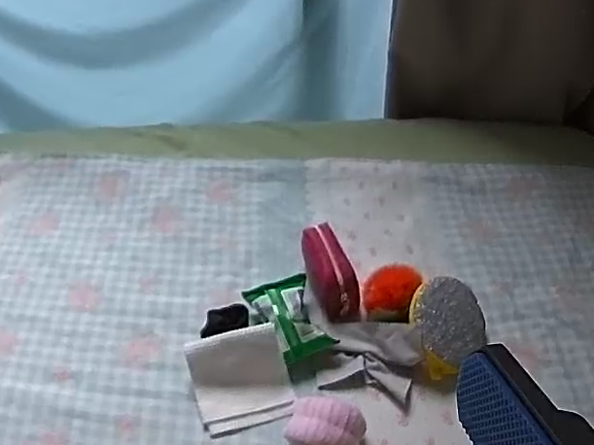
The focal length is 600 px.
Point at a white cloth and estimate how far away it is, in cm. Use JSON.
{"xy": [237, 372], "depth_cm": 60.1}
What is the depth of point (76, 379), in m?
0.621
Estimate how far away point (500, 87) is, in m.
0.927
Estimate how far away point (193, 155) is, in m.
0.929
